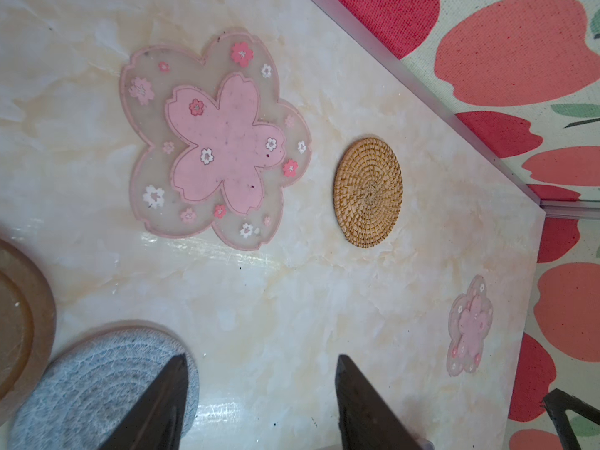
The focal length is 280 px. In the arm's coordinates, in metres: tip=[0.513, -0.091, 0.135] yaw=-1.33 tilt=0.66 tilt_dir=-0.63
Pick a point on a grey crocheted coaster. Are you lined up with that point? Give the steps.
Grey crocheted coaster: at (93, 384)
Going straight down, the gripper lands at: (169, 277)
Offset right in the picture ≈ -0.049 m
Offset up in the picture ≈ -0.056 m
Picture right, in the arm's axes = (cos(yaw), sin(yaw)) = (cos(-1.33), sin(-1.33)) = (0.238, -0.971)
Picture up, in the arm's axes = (-sin(yaw), cos(yaw)) = (0.971, 0.238)
Move = offset right * picture right + offset up * picture up = -0.049 * (0.238, -0.971) + (-0.056) * (0.971, 0.238) = (-0.066, 0.034) m
Goal = tip + move = (0.513, -0.091) + (-0.066, 0.034) = (0.447, -0.057) m
Length of the move = sqrt((-0.066)^2 + 0.034^2) = 0.074 m
Lined up (within 0.02 m)? 0.074 >= 0.02, so no
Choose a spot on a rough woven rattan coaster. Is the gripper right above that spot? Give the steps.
Rough woven rattan coaster: at (368, 183)
Going straight down, the gripper lands at: (169, 277)
Offset right in the picture ≈ 0.202 m
Offset up in the picture ≈ 0.065 m
Picture right, in the arm's axes = (cos(yaw), sin(yaw)) = (cos(-1.33), sin(-1.33)) = (0.238, -0.971)
Picture up, in the arm's axes = (-sin(yaw), cos(yaw)) = (0.971, 0.238)
Move = offset right * picture right + offset up * picture up = 0.202 * (0.238, -0.971) + 0.065 * (0.971, 0.238) = (0.111, -0.181) m
Goal = tip + move = (0.513, -0.091) + (0.111, -0.181) = (0.624, -0.272) m
Length of the move = sqrt(0.111^2 + (-0.181)^2) = 0.212 m
Lined up (within 0.02 m)? 0.212 >= 0.02, so no
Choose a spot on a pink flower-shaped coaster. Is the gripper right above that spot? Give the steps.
Pink flower-shaped coaster: at (226, 138)
Going straight down, the gripper lands at: (169, 277)
Offset right in the picture ≈ 0.042 m
Offset up in the picture ≈ 0.095 m
Picture right, in the arm's axes = (cos(yaw), sin(yaw)) = (cos(-1.33), sin(-1.33)) = (0.238, -0.971)
Picture up, in the arm's axes = (-sin(yaw), cos(yaw)) = (0.971, 0.238)
Move = offset right * picture right + offset up * picture up = 0.042 * (0.238, -0.971) + 0.095 * (0.971, 0.238) = (0.102, -0.018) m
Goal = tip + move = (0.513, -0.091) + (0.102, -0.018) = (0.615, -0.109) m
Length of the move = sqrt(0.102^2 + (-0.018)^2) = 0.104 m
Lined up (within 0.02 m)? 0.104 >= 0.02, so no
